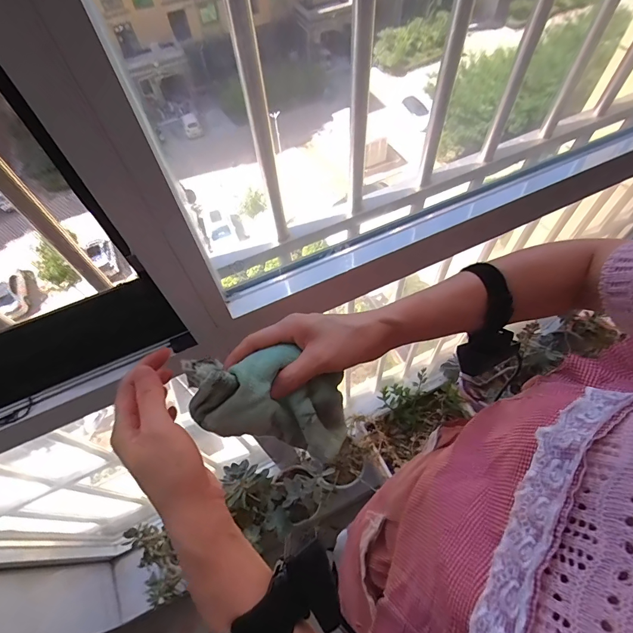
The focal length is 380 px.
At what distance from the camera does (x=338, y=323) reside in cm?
35.4

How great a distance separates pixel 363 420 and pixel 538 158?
773 mm

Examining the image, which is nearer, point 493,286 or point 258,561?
point 258,561

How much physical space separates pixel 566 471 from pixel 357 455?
0.921 m

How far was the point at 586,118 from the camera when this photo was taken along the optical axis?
2.074 feet

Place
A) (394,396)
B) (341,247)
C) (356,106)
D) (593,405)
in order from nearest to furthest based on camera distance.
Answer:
(593,405), (356,106), (341,247), (394,396)

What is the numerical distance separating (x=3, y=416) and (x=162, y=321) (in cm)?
20.1

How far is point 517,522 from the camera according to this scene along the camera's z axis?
0.758 feet

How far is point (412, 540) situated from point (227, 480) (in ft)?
2.471

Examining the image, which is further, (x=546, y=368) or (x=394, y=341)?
(x=546, y=368)

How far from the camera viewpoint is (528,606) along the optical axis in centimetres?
19.8

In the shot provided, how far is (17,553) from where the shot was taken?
0.773 m

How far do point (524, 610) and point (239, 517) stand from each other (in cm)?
96.4

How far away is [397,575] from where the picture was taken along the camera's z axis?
0.314m

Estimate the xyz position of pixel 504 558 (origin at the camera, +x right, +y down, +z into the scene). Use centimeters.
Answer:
(11.2, 14.4, 22.3)

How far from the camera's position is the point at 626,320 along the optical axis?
326 mm

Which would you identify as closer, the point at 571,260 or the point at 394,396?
the point at 571,260

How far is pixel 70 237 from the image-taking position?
40.4 centimetres

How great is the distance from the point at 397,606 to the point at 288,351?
8.82 inches

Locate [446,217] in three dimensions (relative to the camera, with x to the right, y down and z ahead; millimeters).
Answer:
(176, -133, 508)

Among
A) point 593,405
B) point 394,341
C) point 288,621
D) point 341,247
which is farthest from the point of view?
point 341,247

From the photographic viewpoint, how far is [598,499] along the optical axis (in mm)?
210

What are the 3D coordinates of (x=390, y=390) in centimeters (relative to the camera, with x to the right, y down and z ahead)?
(21.3, 21.3, 108.4)
